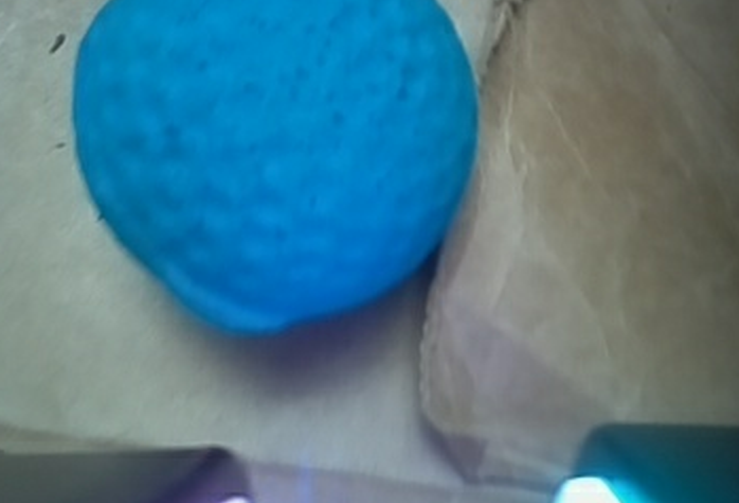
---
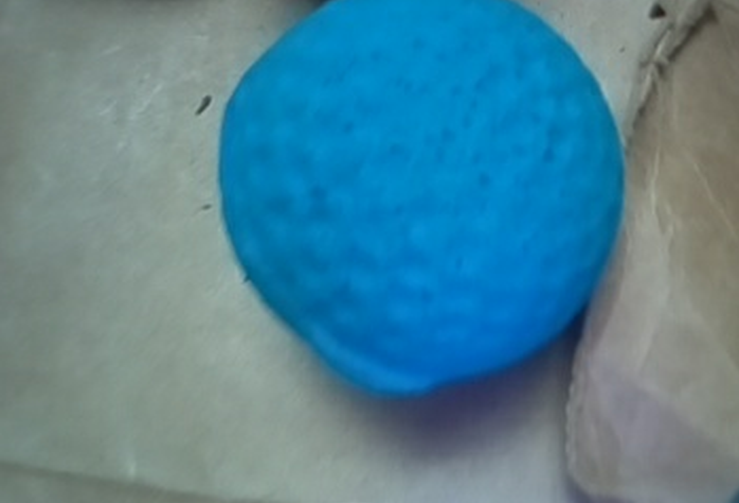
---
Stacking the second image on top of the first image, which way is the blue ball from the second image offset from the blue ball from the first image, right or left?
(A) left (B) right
B
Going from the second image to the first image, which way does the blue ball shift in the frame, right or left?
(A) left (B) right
A
